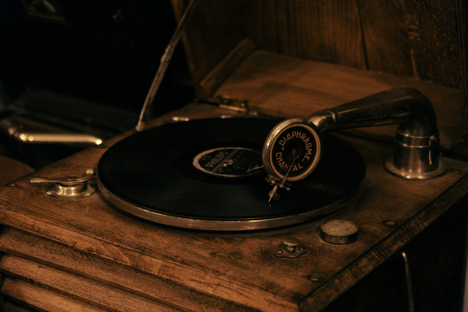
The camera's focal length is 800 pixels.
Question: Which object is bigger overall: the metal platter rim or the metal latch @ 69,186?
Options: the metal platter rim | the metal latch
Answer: the metal platter rim

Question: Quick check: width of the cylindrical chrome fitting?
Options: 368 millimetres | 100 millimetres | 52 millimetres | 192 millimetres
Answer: 52 millimetres

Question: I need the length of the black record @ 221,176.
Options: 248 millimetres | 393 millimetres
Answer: 248 millimetres

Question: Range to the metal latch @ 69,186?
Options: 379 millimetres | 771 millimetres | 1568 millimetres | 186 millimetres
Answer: 771 millimetres

